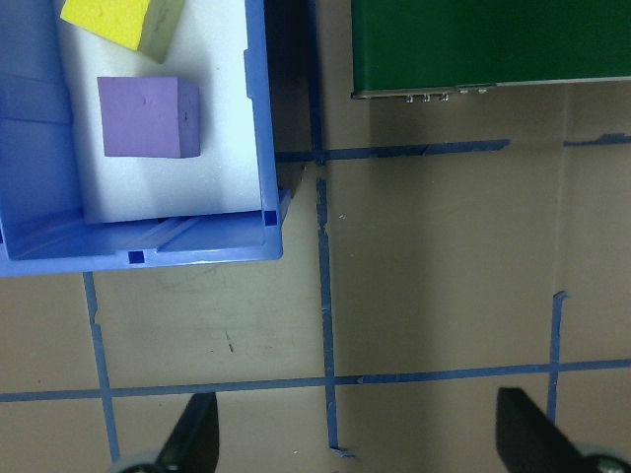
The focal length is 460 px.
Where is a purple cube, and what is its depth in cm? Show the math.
Pixel: (149, 116)
Opposite edges: (101, 117), (199, 117)
Span in the image = 199 - 101 = 98 px
Physical span ≈ 7.7 cm
Depth = focal length * physical span / span in the image = 460 * 7.7 / 98 = 36.1 cm
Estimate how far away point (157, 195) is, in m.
0.410
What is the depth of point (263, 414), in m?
0.500
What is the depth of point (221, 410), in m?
0.500
